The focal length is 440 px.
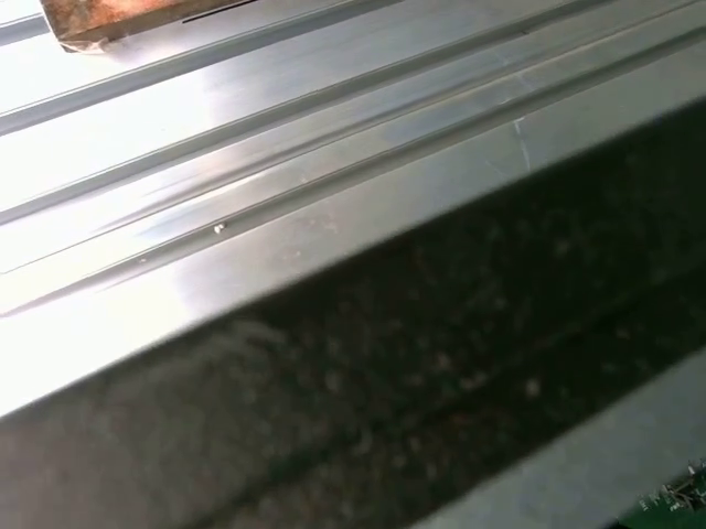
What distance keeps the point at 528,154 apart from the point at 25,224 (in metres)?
0.235

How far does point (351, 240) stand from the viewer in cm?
20.4

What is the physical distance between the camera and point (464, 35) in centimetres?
22.4

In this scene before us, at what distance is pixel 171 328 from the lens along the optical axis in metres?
0.187

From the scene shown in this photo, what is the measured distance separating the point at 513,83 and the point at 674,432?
18.0 centimetres

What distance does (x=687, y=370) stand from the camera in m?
0.188

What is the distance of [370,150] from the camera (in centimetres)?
21.0

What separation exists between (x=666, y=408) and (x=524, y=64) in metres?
0.179

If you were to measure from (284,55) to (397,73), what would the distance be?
2.21 inches

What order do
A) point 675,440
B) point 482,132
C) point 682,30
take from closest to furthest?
point 675,440, point 482,132, point 682,30

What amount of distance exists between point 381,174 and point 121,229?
4.70 inches

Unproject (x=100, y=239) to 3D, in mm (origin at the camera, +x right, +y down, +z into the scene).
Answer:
(-109, -13, 187)

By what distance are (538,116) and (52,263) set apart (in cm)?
24.1

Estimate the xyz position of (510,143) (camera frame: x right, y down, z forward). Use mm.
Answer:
(80, -64, 222)

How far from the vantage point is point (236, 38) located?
0.671 ft

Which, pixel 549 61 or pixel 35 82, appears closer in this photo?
pixel 35 82

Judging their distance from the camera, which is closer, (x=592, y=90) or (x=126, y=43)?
(x=126, y=43)

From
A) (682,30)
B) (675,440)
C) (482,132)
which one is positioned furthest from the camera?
(682,30)

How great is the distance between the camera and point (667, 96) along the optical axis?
9.41 inches

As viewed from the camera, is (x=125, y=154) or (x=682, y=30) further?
(x=682, y=30)

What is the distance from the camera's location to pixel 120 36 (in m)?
0.195

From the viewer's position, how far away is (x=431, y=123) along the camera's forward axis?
0.216 metres

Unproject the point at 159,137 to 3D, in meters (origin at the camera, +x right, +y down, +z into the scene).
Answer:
(-0.087, -0.060, 0.195)
